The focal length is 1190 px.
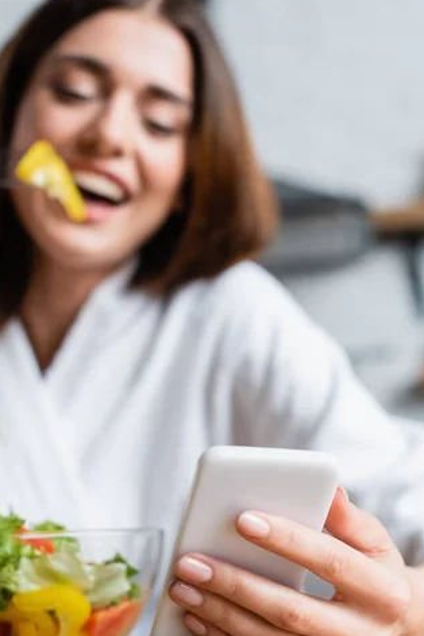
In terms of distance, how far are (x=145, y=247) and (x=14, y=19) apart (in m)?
1.86

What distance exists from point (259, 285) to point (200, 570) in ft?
2.50

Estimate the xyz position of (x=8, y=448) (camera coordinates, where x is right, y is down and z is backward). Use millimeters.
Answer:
(-242, 156, -1407)

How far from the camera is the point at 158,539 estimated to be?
843mm

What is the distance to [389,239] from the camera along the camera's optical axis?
303cm

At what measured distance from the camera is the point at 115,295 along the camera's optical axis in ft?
4.83

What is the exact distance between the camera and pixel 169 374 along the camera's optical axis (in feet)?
4.76

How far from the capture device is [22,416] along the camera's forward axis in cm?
142

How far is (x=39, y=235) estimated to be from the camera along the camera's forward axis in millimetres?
1441

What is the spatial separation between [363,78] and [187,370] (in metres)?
1.83

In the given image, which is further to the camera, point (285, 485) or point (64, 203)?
point (64, 203)

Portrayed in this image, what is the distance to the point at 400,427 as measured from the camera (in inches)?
53.5

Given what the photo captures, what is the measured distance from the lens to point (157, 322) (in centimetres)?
148

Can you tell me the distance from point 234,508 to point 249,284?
2.50ft

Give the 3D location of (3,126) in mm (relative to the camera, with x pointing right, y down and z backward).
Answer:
(-277, -255, -1586)

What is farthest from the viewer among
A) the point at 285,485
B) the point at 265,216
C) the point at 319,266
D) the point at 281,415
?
the point at 319,266

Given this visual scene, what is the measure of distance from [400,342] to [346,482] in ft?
6.17

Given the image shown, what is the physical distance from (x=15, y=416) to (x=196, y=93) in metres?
0.47

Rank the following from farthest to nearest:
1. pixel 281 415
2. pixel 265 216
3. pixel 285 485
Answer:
pixel 265 216
pixel 281 415
pixel 285 485

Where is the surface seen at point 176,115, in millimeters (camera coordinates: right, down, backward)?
(-44, -251, -1480)

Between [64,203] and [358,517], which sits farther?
[64,203]

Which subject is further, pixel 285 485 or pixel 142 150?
pixel 142 150

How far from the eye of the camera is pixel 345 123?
3.07m
